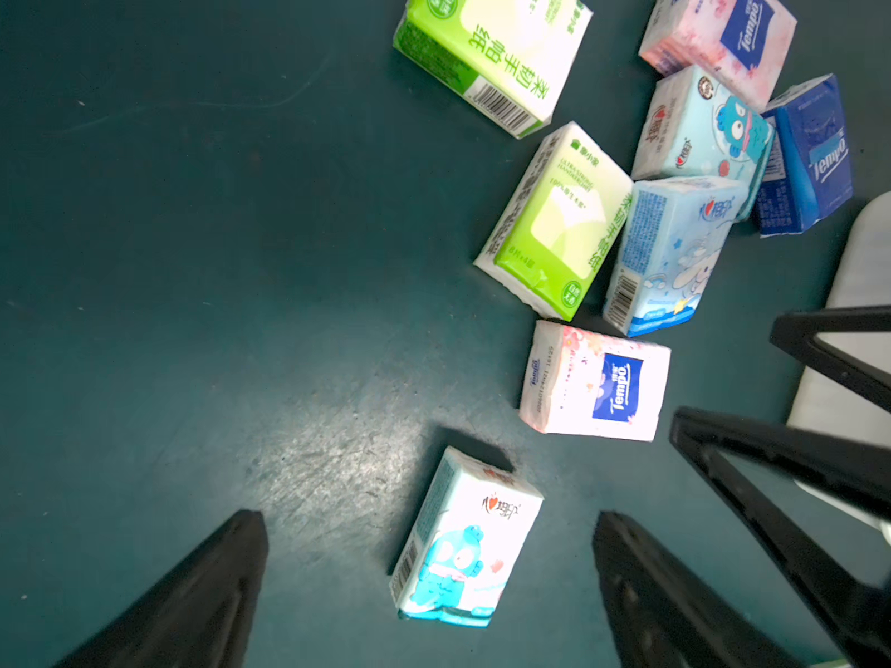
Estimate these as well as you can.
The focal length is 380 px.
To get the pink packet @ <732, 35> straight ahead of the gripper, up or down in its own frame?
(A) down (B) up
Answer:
B
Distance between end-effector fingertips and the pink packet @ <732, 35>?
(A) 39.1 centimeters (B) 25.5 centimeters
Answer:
B
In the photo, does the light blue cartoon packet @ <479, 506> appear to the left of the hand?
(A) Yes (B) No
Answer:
B
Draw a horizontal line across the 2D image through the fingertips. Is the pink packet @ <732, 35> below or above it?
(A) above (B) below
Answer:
A
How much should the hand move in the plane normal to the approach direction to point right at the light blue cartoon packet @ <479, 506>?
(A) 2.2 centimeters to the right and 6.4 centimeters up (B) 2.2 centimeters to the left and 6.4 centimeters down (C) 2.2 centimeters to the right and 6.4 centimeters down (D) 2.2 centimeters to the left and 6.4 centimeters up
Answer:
C
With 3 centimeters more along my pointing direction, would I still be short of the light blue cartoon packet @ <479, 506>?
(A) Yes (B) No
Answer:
A
